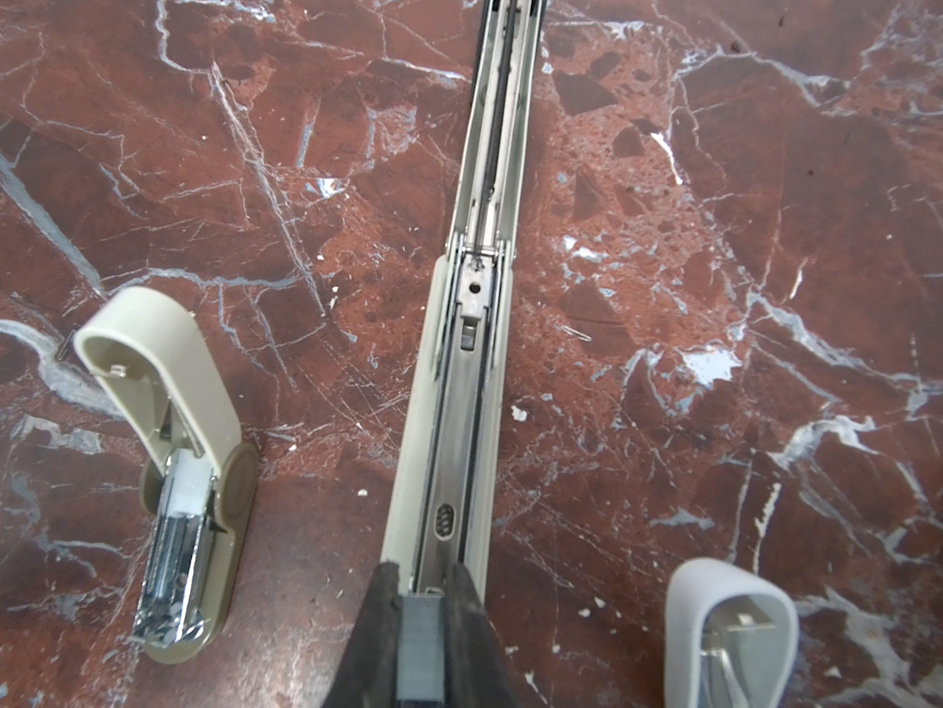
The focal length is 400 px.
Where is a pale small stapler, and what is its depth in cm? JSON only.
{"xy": [141, 347], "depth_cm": 9.1}
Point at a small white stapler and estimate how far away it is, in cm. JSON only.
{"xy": [731, 616], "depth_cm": 10.4}
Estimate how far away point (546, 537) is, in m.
0.143
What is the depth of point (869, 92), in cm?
19.1
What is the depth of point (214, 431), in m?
0.120
